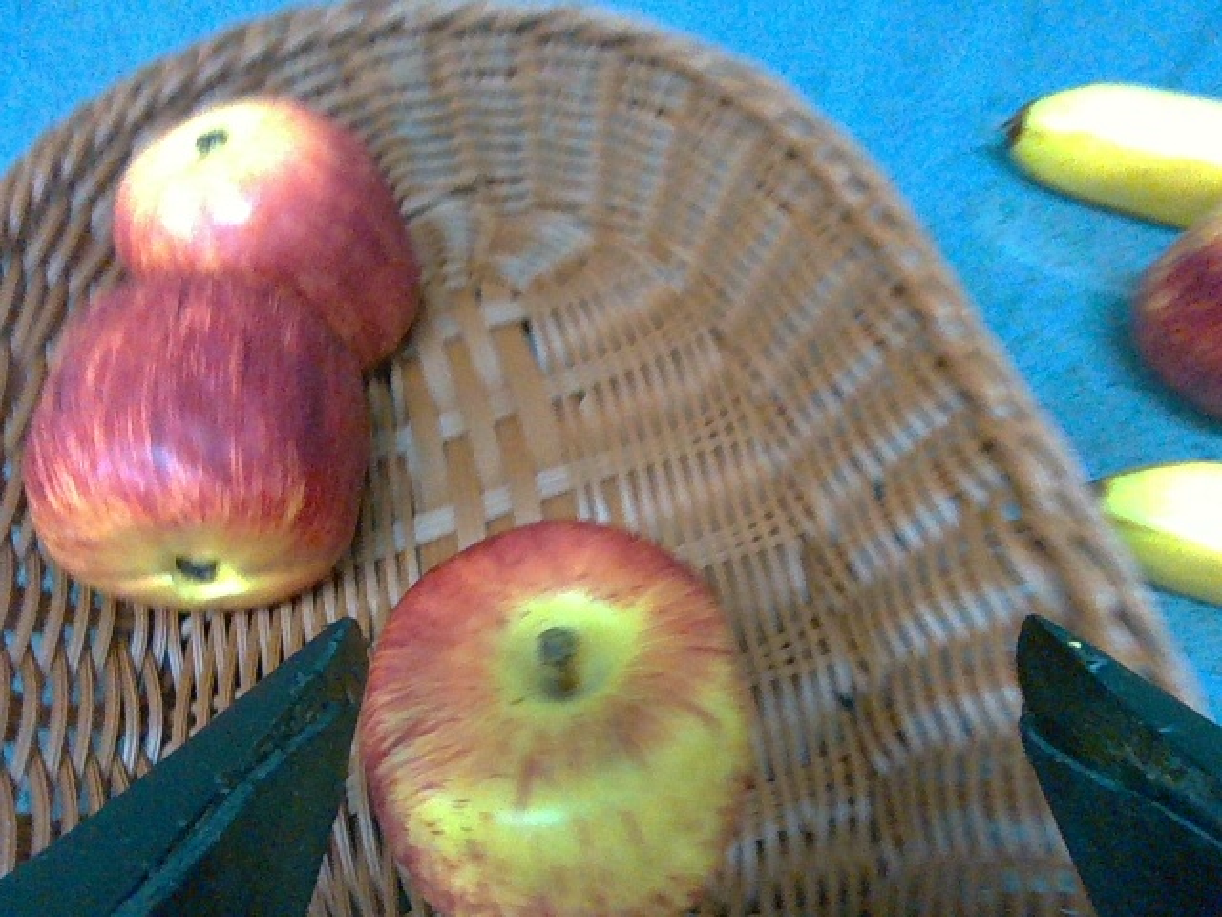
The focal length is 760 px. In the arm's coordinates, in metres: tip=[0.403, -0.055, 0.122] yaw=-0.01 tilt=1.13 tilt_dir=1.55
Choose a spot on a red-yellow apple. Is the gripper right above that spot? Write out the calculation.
Red-yellow apple: at (556, 726)
Spot straight below the gripper: (658, 695)
Error right in the picture ≈ -0.016 m
Error up in the picture ≈ -0.005 m
Picture right, in the arm's axes = (cos(yaw), sin(yaw)) = (cos(-0.01), sin(-0.01)) = (1.000, -0.010)
Picture up, in the arm's axes = (-sin(yaw), cos(yaw)) = (0.010, 1.000)
Move = error right * picture right + error up * picture up = -0.016 * (1.000, -0.010) + (-0.005) * (0.010, 1.000) = (-0.016, -0.005) m
New position = tip + move = (0.403, -0.055) + (-0.016, -0.005) = (0.387, -0.060) m
Distance to move = sqrt((-0.016)^2 + (-0.005)^2) = 0.017 m
Lined up (within 0.02 m)? 0.017 < 0.02, so yes
